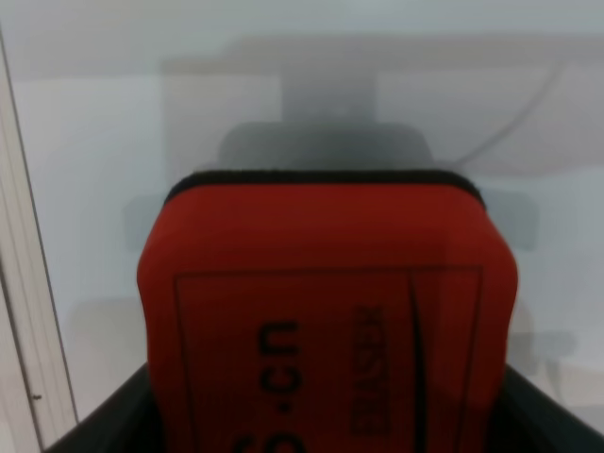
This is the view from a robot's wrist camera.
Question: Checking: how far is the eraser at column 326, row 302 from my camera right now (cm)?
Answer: I'd estimate 8.1 cm.

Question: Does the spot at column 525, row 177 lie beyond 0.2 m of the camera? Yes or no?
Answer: no

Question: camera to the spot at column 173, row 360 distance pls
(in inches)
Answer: Looks like 3.3 in.

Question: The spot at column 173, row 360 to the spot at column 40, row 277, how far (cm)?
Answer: That's roughly 6.1 cm.

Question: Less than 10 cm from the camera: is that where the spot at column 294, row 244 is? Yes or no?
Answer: yes

